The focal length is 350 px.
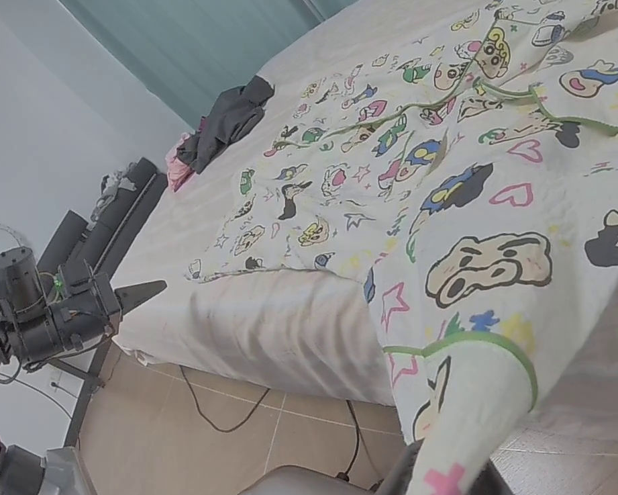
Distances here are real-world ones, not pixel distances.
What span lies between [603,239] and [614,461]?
48.3 centimetres

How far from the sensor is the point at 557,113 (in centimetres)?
16.8

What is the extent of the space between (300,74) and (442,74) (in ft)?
2.118

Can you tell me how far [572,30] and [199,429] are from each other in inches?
54.04

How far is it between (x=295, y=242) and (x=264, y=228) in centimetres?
7.6

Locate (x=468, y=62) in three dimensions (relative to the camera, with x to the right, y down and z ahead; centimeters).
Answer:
(16.1, -20.9, 32.8)

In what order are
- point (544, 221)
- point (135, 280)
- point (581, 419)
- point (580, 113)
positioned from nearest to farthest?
point (544, 221)
point (580, 113)
point (581, 419)
point (135, 280)

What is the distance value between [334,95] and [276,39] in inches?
66.53

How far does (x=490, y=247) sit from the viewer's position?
0.363 ft

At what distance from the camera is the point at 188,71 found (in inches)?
92.82

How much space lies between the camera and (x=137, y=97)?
261.1cm

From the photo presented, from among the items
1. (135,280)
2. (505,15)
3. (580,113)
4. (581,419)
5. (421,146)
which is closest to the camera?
(580,113)

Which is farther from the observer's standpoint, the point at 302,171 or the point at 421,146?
the point at 302,171

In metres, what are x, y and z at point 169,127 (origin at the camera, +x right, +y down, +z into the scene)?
(-1.143, -0.924, 2.772)

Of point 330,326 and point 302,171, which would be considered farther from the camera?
point 302,171

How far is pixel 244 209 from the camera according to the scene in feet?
1.621

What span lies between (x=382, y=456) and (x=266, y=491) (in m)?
0.275

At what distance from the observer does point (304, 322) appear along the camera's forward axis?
0.312m

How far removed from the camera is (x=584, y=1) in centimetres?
22.1

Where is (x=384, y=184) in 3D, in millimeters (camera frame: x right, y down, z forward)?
(64, -55, 296)

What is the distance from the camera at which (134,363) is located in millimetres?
1981

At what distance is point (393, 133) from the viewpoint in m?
0.340

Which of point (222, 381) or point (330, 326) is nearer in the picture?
point (330, 326)
